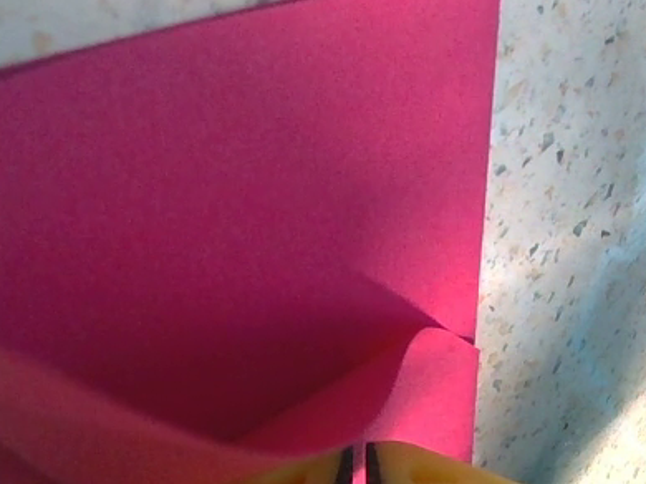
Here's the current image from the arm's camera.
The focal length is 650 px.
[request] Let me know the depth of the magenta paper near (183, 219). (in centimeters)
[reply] 6.0 cm
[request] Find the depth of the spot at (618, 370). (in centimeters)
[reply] 16.6 cm
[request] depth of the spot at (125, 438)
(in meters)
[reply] 0.064 m
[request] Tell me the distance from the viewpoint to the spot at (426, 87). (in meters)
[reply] 0.073 m
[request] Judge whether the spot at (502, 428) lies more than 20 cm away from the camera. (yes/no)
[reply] no
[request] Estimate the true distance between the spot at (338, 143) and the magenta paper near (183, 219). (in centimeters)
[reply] 1.9 cm
